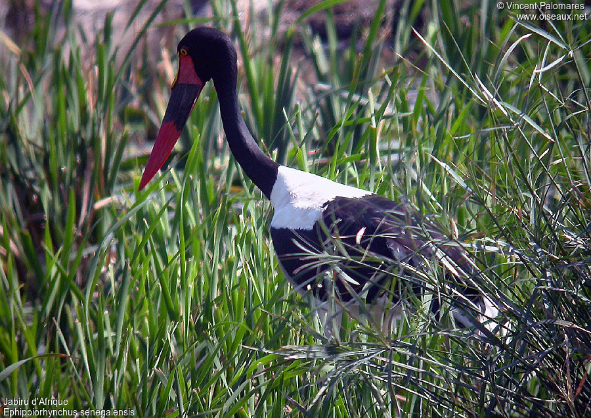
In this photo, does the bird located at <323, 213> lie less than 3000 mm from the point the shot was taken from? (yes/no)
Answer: Yes
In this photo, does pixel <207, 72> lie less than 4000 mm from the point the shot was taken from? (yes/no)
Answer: Yes
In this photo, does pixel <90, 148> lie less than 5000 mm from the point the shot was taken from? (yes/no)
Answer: Yes
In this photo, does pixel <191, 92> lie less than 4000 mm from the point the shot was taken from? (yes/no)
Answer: Yes
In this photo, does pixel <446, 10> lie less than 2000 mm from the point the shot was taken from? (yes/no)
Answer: No
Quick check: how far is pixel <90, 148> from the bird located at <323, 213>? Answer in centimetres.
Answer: 84.4
